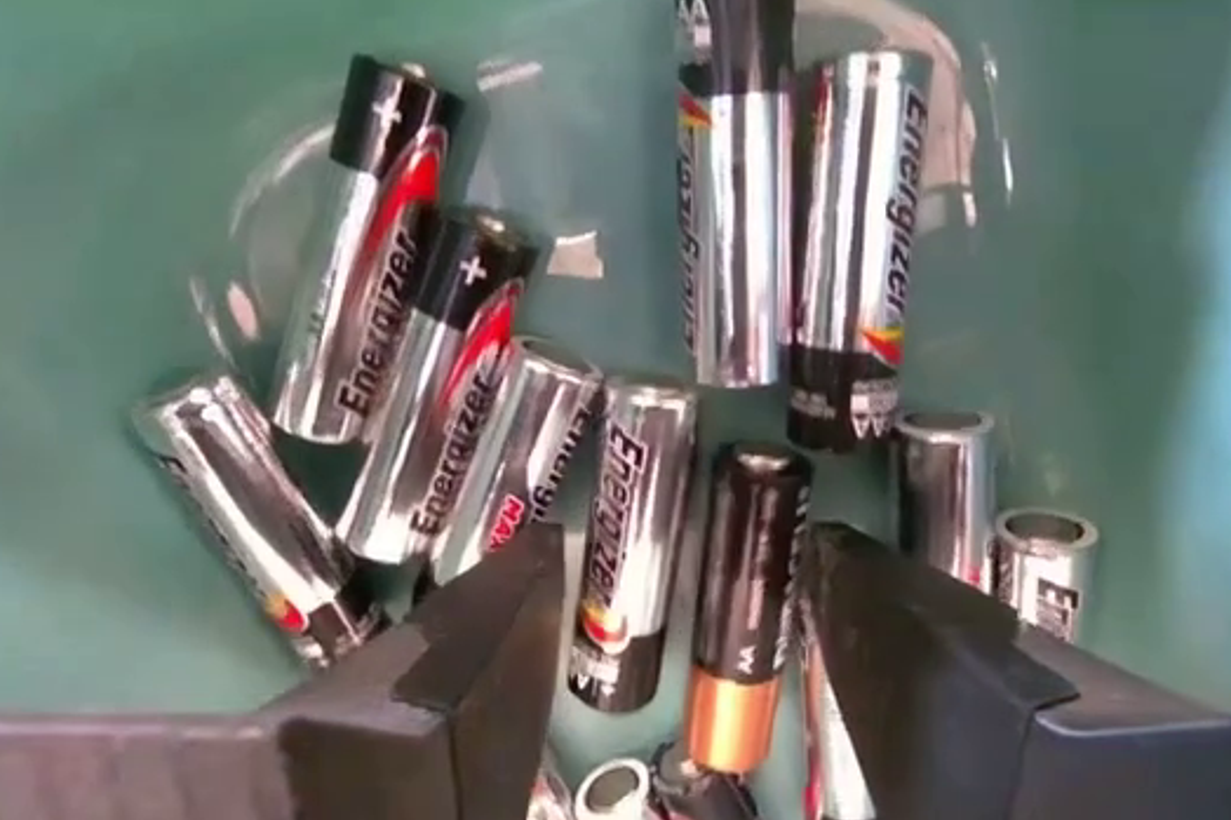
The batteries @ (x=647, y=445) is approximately one centimetre in width.
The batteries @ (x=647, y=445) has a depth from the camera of ten centimetres.
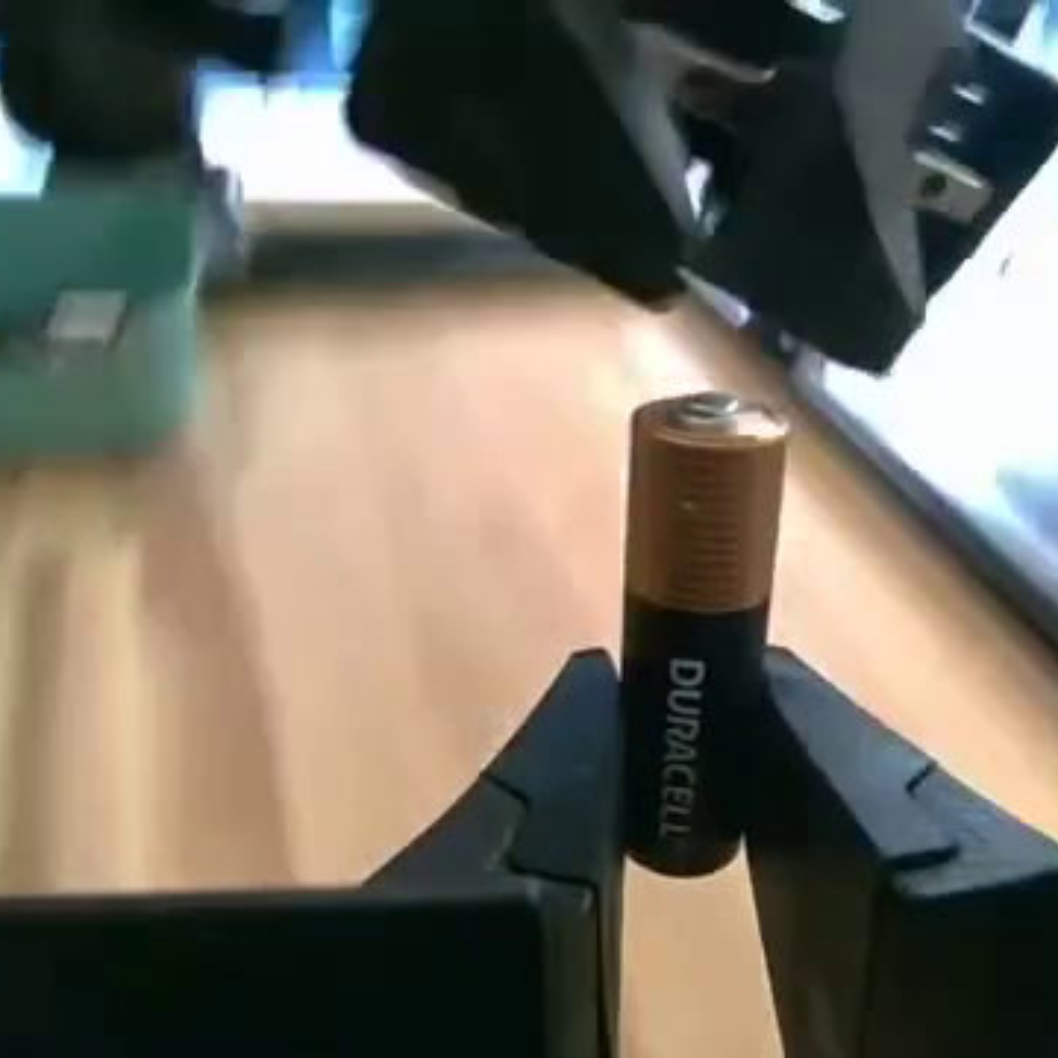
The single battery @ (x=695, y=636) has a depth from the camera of nine centimetres.
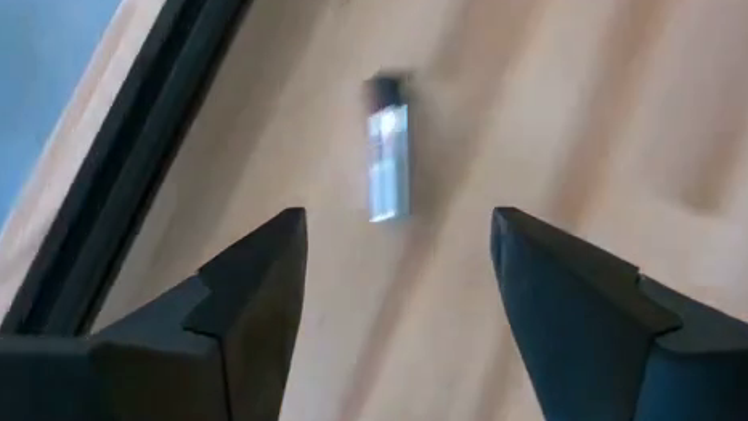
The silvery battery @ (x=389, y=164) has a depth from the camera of eighteen centimetres.
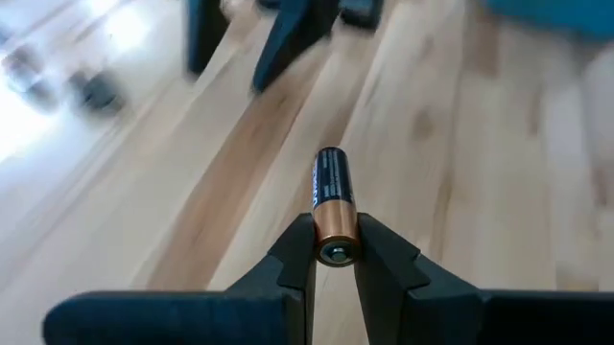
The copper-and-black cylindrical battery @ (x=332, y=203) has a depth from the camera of ten centimetres.
